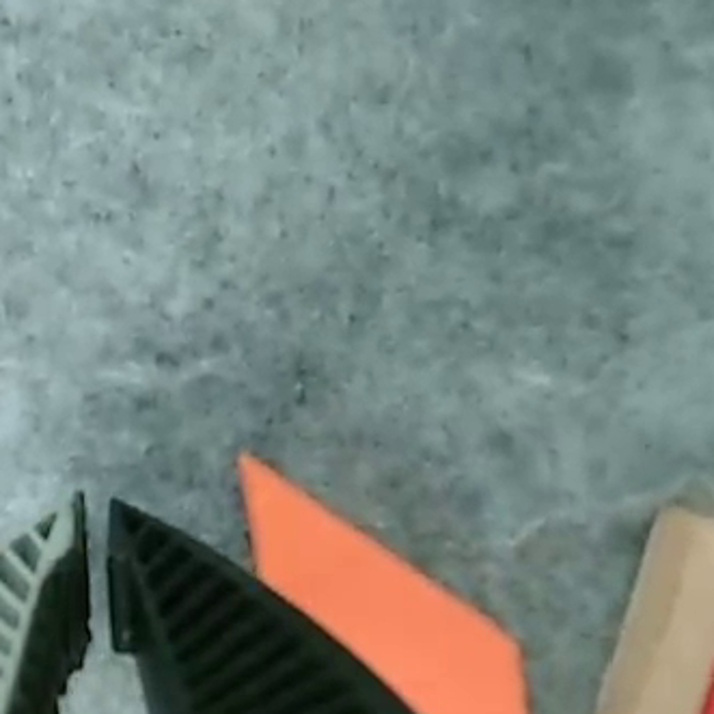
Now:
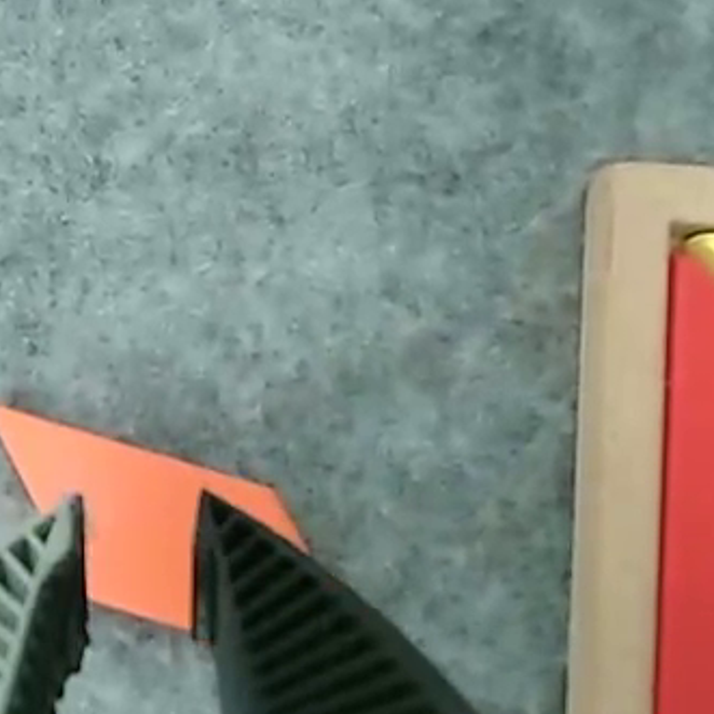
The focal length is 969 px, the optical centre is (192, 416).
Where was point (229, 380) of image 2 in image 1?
[498, 497]
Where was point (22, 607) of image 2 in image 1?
on the gripper
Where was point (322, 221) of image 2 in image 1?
[669, 354]
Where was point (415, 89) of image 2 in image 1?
out of view
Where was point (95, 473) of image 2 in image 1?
[336, 572]
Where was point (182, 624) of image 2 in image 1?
out of view
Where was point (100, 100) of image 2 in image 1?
[479, 121]
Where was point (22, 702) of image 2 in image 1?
on the gripper
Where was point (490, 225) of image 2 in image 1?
out of view
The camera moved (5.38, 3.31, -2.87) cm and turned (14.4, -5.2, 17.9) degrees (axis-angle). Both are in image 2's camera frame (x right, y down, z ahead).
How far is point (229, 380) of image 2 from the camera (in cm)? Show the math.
Same point in image 1: (498, 497)
Lens distortion: small
Corrected for the turn = (498, 497) rotated by (-14.4, 5.2, -17.9) degrees = (663, 633)
Parallax in x = 663 - 229 = 434 px
Pixels from centre = 663 - 192 = 471 px
Depth = (focal length * move right - pixels from centre * move ahead) / parallax = (969 * 5.38 - 471 * (-2.87)) / 434 = (5213.22 - (-1351.77)) / 434 = 6564.99 / 434 = 15.1 cm
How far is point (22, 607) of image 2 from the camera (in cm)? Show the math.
Same point in image 1: it moves with the camera, so can't triangulate
Estimated depth: about 10.7 cm
